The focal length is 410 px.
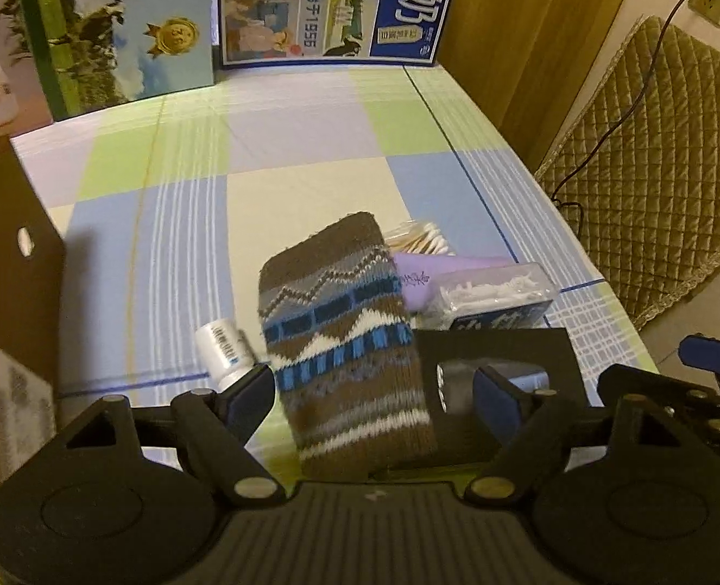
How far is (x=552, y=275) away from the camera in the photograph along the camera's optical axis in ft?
1.035

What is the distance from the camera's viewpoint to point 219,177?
0.322 m

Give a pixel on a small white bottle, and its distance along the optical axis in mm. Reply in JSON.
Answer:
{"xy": [222, 349], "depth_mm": 219}

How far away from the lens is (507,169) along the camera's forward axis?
381mm

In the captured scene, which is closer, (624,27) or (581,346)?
(581,346)

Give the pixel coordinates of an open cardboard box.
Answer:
(11, 309)

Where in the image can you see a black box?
[499, 363]

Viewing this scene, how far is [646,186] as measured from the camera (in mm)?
586

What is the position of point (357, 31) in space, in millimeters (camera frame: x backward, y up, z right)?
(-414, 315, -7)

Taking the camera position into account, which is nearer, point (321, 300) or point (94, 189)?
point (321, 300)

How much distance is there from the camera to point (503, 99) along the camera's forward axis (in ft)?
2.312

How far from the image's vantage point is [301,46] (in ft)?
1.369

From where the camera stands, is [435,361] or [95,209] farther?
[95,209]

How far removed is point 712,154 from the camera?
0.442m

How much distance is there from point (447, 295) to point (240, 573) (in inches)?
7.88

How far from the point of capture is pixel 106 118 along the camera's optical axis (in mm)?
350

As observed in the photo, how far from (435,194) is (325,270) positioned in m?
0.163

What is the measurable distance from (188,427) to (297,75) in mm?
449

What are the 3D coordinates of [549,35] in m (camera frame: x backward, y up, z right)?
(-0.586, 0.483, 0.356)

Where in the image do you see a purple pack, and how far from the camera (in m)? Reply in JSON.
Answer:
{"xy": [421, 277], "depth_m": 0.257}

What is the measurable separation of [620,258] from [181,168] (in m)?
0.762
